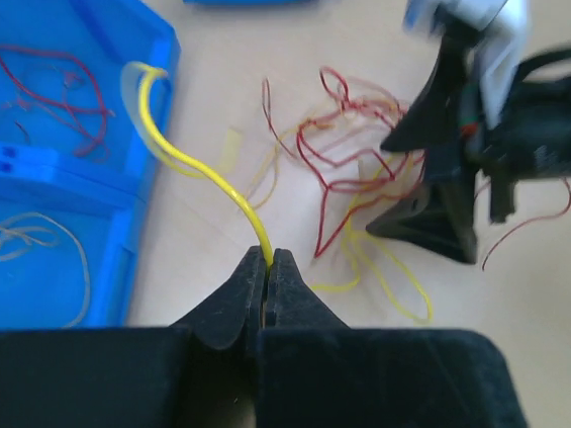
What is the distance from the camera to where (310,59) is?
400 millimetres

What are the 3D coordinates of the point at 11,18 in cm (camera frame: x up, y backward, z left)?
(16.4, -32.9, 23.0)

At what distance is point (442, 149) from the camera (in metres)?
0.202

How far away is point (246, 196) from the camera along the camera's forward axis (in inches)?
14.58

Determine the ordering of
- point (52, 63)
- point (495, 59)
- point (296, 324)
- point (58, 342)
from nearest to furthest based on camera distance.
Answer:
1. point (58, 342)
2. point (296, 324)
3. point (495, 59)
4. point (52, 63)

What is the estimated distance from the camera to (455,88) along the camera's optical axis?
263mm

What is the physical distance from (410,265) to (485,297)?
7.3 cm

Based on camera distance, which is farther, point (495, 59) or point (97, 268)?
point (97, 268)

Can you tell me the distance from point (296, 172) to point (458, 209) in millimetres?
181

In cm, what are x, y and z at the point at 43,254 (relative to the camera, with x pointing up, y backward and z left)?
(-3.6, -35.2, 21.7)

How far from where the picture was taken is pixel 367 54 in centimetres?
40.3

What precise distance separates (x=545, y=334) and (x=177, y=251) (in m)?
0.339

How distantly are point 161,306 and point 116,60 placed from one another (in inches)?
9.26

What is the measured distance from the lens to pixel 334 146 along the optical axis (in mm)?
382

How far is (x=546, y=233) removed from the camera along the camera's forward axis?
36.9 centimetres

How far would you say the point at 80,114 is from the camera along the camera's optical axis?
0.377 meters

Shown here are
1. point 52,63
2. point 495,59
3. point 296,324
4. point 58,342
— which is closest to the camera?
point 58,342

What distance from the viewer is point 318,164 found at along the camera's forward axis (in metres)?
0.378

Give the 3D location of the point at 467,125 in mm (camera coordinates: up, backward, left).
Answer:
(44, -198, -92)

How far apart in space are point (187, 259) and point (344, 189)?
0.158 m

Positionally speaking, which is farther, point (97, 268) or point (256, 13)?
point (256, 13)

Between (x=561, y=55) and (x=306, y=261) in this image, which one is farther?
(x=306, y=261)
